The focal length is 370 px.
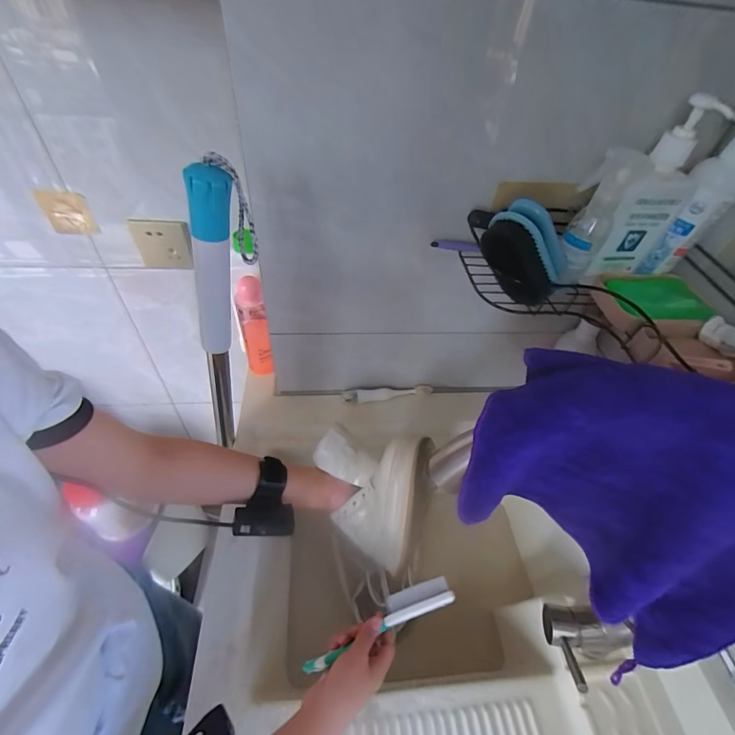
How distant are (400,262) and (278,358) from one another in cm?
26.0

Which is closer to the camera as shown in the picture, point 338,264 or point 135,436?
point 135,436

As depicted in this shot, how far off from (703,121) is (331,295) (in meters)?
0.440

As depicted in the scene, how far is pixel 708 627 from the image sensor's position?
0.303 metres

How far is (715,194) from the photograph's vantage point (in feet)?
1.308

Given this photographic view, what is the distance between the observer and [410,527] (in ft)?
1.567

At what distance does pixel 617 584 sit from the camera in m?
0.308

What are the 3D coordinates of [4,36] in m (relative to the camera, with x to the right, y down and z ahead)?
(-0.426, -0.389, 0.436)

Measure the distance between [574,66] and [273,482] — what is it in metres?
0.600

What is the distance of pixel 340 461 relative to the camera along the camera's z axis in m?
0.523

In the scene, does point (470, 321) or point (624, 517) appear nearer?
point (624, 517)

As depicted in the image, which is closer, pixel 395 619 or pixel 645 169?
pixel 645 169

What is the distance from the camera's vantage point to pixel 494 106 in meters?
0.461

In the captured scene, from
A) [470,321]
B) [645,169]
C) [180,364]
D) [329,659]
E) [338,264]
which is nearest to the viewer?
[645,169]

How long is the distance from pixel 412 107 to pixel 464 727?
682mm

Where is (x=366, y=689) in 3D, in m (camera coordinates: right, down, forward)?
(-0.001, 0.318, 0.366)

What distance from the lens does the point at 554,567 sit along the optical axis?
59.6 centimetres

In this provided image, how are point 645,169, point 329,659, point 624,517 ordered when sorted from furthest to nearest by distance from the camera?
point 329,659, point 645,169, point 624,517

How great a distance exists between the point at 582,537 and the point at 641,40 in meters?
0.512

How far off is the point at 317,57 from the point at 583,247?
12.82 inches

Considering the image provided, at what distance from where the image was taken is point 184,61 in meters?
0.439

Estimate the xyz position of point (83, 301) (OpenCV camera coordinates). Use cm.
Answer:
(-55.4, -12.9, 72.5)

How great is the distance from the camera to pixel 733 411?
21.2cm
